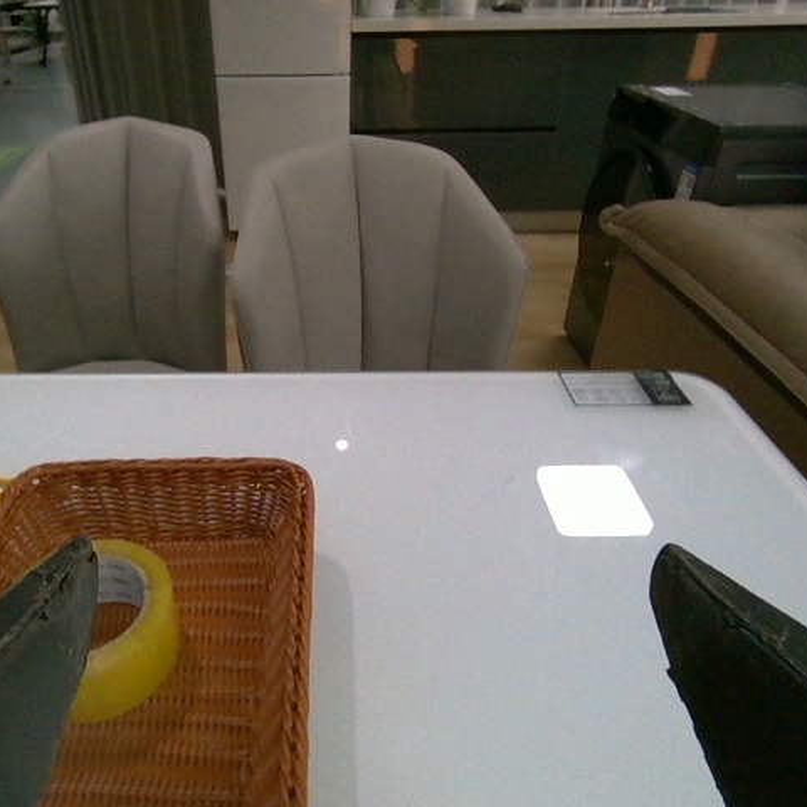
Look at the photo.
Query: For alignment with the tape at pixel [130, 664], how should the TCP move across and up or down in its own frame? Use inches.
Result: left by 4.9in; down by 10.6in
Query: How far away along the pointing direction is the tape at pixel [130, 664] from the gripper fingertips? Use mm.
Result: 199mm
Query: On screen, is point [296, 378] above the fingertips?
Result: yes
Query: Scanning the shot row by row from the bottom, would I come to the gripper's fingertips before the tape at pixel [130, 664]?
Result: no
